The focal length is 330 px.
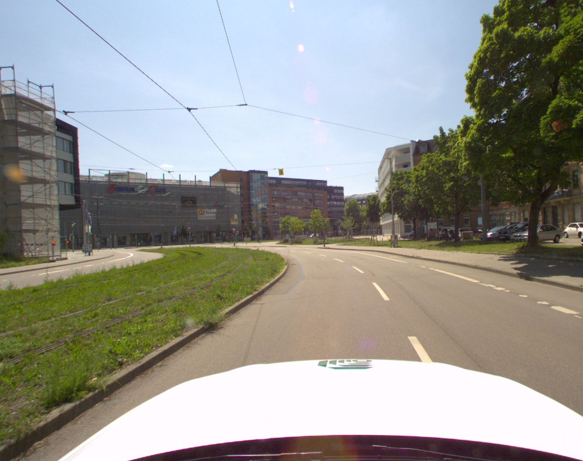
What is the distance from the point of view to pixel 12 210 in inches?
1107

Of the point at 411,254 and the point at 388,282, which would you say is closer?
the point at 388,282

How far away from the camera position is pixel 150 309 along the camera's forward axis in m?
6.67

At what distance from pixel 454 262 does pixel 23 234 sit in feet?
100

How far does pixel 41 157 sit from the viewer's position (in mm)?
29982

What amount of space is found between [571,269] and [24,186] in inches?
1371

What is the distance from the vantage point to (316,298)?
8056 mm

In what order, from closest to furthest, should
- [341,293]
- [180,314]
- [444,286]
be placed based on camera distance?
[180,314], [341,293], [444,286]

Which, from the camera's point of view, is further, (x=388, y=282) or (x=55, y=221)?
(x=55, y=221)

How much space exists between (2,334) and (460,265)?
15550 mm

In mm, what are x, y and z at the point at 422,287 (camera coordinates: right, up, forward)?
(3828, -1620, 9033)

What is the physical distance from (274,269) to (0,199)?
83.4 feet

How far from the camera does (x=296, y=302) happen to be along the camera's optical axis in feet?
25.4

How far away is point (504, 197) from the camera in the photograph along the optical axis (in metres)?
16.6

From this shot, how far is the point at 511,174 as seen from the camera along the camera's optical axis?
1659 centimetres

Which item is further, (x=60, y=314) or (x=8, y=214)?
(x=8, y=214)

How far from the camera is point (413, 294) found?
317 inches

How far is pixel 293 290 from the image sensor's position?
374 inches

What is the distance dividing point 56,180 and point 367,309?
32.4 metres

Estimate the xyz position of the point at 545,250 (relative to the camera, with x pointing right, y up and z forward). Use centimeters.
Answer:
(1257, -98, 1457)

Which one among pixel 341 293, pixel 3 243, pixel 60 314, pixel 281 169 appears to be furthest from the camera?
pixel 3 243

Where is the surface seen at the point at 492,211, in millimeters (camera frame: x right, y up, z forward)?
(35209, 3270, 53030)

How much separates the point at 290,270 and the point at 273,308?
27.6ft
